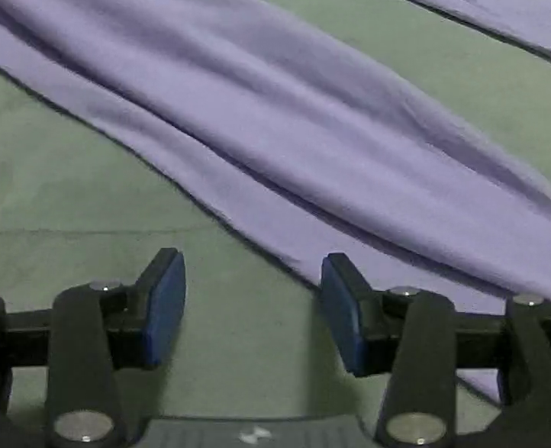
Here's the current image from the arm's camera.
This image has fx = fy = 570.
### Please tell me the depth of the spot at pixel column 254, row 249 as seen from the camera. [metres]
0.174m

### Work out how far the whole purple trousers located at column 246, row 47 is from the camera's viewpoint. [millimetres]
224mm

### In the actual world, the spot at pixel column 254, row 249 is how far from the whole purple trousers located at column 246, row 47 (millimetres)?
94mm

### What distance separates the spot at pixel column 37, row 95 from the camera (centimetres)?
18.8cm

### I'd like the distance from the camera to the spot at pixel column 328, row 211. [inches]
7.4in

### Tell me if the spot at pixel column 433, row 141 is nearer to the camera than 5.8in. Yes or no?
No

